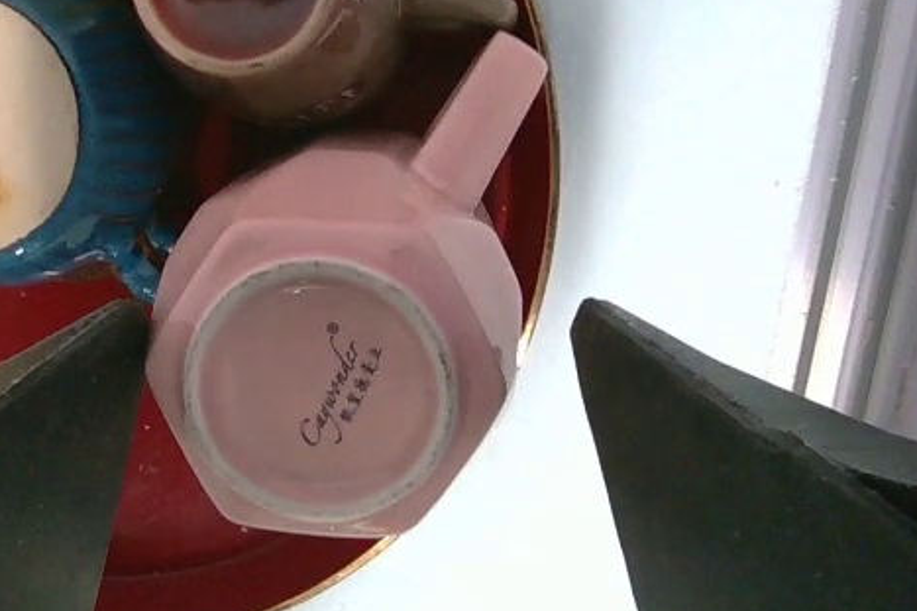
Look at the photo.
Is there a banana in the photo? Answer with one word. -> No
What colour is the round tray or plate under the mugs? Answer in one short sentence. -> It is dark red with a gold rim.
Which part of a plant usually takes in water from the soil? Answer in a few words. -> The roots
Lateral offset, tool tip to the upside-down pink mug at pixel (319, 393)? -> 0.7 centimeters to the left
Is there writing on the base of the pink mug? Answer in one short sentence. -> Yes, there is dark writing on its base.
